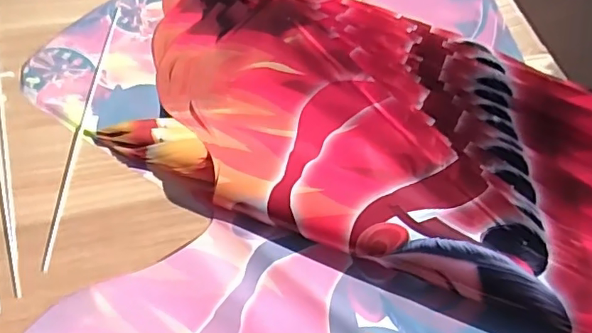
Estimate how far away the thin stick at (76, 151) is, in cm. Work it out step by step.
Endpoints: (113, 10), (41, 270)
Physical size ≈ 26.4 cm
Size in the image = sqrt((113 - 41)^2 + (270 - 10)^2) = 270 px
Focal length ≈ 530 px
Distance from the camera = focal length * physical size / size in the image = 530 * 26.4 / 270 = 51.8 cm
